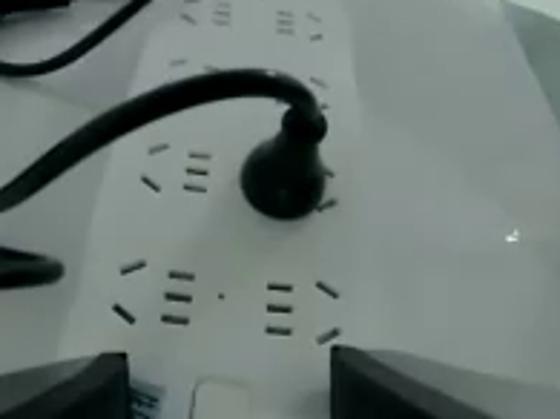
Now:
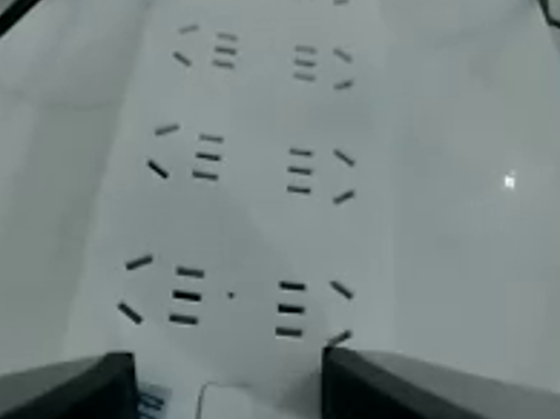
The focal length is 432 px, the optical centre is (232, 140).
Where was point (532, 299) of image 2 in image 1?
[519, 308]
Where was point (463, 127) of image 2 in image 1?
[442, 147]
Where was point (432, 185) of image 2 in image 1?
[412, 200]
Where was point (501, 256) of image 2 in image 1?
[484, 267]
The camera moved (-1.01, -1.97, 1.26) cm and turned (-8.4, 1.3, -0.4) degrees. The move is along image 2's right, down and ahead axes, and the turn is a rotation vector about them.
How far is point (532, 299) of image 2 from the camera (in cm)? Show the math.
Same point in image 1: (519, 308)
Lens distortion: too large to triangulate
Estimated depth ≈ 15.9 cm
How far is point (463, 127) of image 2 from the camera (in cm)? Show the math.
Same point in image 1: (442, 147)
Lens distortion: too large to triangulate
Estimated depth ≈ 19.6 cm
